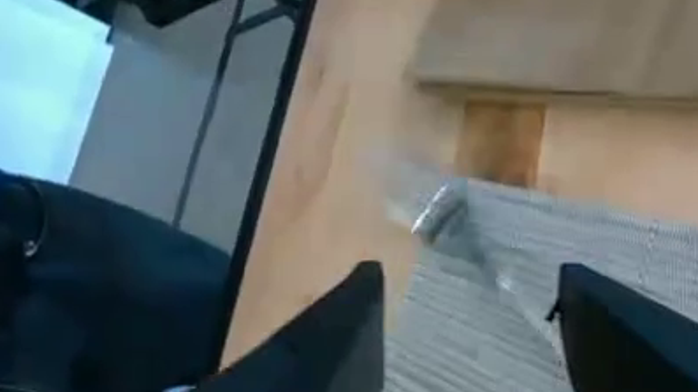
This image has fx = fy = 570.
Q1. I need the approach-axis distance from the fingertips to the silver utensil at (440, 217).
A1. 14.9 centimeters

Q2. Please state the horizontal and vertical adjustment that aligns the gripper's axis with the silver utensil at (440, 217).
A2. left: 0.9 centimeters, down: 4.5 centimeters

